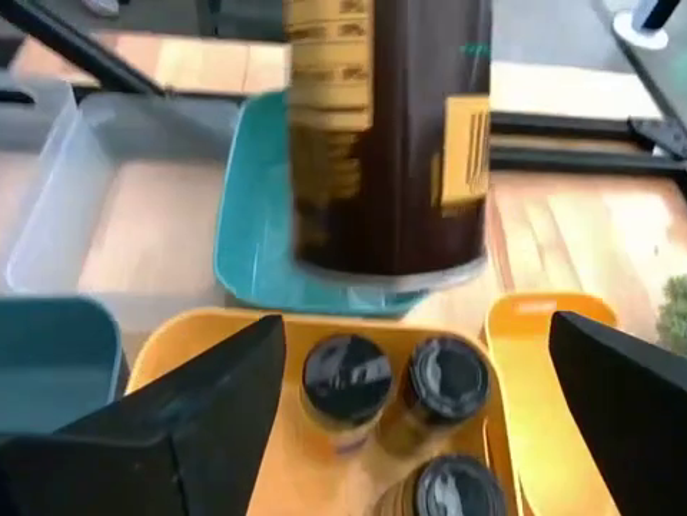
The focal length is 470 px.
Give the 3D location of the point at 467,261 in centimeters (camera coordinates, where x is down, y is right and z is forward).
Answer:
(0.1, 3.3, 12.4)

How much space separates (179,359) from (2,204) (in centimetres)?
23.7

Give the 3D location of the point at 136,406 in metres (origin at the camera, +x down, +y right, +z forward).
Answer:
(0.020, -0.028, 0.066)

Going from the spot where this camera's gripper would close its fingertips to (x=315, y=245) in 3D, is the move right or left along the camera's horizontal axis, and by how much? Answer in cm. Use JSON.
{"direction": "left", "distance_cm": 2.5}

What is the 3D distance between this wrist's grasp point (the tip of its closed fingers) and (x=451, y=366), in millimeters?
150

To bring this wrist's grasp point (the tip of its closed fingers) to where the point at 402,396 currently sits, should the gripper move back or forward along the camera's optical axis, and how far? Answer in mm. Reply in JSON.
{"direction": "forward", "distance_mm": 151}

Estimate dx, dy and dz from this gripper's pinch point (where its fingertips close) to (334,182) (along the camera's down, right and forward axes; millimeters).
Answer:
(-37, -20, 5)

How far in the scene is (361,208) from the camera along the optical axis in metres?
0.113

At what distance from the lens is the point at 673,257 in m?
0.429

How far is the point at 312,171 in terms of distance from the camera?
0.115 meters

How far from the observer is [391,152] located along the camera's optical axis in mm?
106

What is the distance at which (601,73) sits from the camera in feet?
1.917

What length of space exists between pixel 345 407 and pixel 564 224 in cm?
32.3

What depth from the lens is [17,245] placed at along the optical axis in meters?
0.298

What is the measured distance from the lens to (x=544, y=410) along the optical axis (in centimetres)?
34.1

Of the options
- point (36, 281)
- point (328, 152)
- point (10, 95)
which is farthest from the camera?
point (10, 95)

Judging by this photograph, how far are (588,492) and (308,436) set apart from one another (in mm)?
204

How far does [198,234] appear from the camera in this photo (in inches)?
15.57

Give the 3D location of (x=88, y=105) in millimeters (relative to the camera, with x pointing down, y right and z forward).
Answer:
(-124, -207, 392)

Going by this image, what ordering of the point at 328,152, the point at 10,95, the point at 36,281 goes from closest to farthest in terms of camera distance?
the point at 328,152 → the point at 36,281 → the point at 10,95

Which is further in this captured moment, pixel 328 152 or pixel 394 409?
pixel 394 409

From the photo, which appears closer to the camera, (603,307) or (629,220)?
(603,307)

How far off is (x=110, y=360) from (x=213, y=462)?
28.1cm

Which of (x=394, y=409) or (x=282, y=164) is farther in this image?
(x=282, y=164)

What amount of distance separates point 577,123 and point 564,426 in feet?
1.082

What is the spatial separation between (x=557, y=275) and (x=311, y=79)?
1.196 feet

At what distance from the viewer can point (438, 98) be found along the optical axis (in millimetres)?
104
